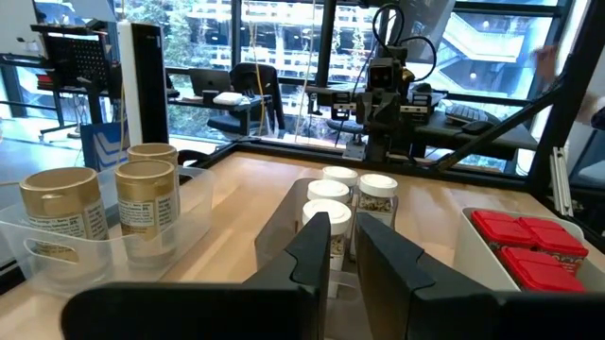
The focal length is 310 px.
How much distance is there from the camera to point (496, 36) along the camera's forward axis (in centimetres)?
227.6

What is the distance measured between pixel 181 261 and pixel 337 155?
51.3cm

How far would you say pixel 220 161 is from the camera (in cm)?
70.7

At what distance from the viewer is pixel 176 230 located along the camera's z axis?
0.353m

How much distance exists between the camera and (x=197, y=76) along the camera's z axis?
2328mm

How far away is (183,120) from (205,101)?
1.974ft

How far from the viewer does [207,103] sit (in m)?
2.273

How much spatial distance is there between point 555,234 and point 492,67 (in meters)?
2.515

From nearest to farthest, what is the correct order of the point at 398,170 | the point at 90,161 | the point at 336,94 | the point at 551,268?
the point at 551,268
the point at 336,94
the point at 398,170
the point at 90,161

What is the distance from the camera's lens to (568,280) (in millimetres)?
245

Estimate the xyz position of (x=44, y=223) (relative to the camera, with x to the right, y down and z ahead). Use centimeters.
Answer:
(-23.7, 4.5, 27.6)

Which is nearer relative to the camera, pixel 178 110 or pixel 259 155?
pixel 259 155

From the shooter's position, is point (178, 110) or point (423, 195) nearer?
point (423, 195)

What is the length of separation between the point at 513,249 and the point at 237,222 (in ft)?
1.133

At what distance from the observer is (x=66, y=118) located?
340.4 cm

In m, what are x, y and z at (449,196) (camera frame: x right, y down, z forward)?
(0.293, 0.046, 0.619)

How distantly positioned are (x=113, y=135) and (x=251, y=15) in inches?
61.93

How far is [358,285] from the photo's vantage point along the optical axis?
24.3cm

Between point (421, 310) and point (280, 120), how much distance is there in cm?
265.8

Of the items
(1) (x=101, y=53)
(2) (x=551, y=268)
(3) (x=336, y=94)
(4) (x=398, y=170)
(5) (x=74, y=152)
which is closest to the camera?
(2) (x=551, y=268)

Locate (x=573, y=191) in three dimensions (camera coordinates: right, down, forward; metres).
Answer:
(0.557, 0.035, 0.629)

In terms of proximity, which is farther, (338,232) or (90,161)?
(90,161)

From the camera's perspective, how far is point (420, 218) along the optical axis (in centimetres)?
51.9
